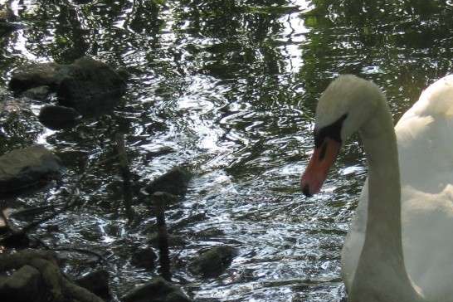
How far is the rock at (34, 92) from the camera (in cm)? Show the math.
Edges: (22, 96), (50, 91)
Actual size ≈ 25.1 cm
Size in the image = sqrt((50 - 22)^2 + (96 - 91)^2) = 28 px
Focal length ≈ 1150 px
Distance = focal length * actual size / size in the image = 1150 * 25.1 / 28 = 1030.9 cm
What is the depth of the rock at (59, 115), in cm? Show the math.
Edges: (39, 111), (78, 120)
Actual size ≈ 34.6 cm
Size in the image = sqrt((78 - 39)^2 + (120 - 111)^2) = 40 px
Distance = focal length * actual size / size in the image = 1150 * 34.6 / 40 = 994.8 cm
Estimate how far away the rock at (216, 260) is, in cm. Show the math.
Edges: (191, 271), (236, 253)
Actual size ≈ 29.6 cm
Size in the image = sqrt((236 - 191)^2 + (271 - 253)^2) = 48 px
Distance = focal length * actual size / size in the image = 1150 * 29.6 / 48 = 709.2 cm
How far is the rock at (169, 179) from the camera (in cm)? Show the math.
Edges: (148, 194), (190, 168)
Actual size ≈ 34.8 cm
Size in the image = sqrt((190 - 148)^2 + (194 - 168)^2) = 49 px
Distance = focal length * actual size / size in the image = 1150 * 34.8 / 49 = 816.7 cm
